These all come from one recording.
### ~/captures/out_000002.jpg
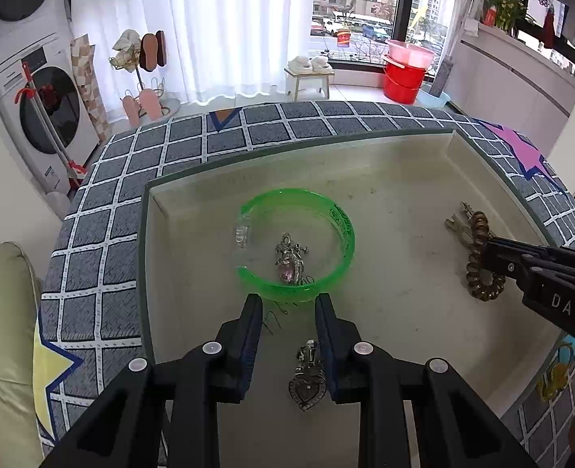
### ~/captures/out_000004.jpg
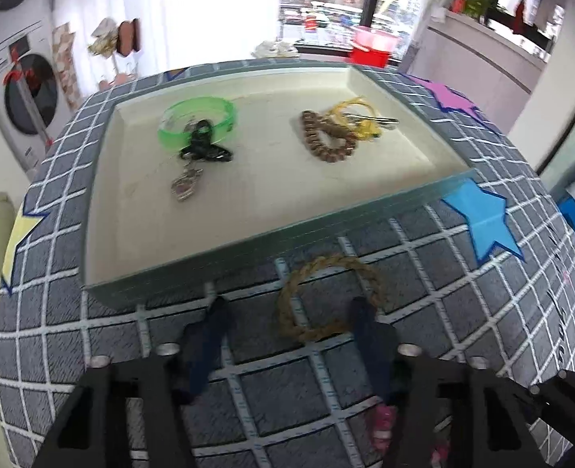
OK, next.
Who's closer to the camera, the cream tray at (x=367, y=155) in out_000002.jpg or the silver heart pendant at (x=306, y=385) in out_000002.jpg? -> the silver heart pendant
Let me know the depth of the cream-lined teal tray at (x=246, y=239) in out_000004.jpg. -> approx. 11 centimetres
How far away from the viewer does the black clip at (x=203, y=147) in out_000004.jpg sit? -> approx. 17 centimetres
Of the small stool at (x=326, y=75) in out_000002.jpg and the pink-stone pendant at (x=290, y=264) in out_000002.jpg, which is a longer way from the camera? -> the small stool
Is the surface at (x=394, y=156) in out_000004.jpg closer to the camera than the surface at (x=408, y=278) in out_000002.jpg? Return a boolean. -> false
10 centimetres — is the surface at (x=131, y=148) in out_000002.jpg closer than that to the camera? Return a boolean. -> false
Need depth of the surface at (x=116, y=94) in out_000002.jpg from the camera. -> approx. 121 centimetres
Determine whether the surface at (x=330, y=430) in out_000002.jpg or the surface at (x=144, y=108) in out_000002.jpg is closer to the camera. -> the surface at (x=330, y=430) in out_000002.jpg
